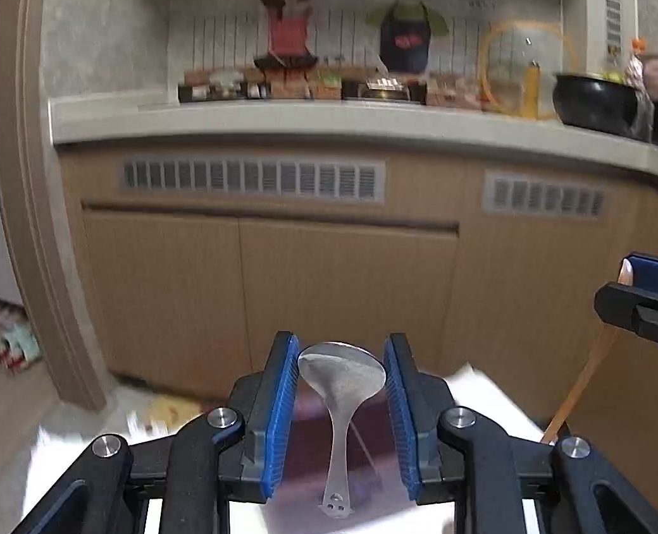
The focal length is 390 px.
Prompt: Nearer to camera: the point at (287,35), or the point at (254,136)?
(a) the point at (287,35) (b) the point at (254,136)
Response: b

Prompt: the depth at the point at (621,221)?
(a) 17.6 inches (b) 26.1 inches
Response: b

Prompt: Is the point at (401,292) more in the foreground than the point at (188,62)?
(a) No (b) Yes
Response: b

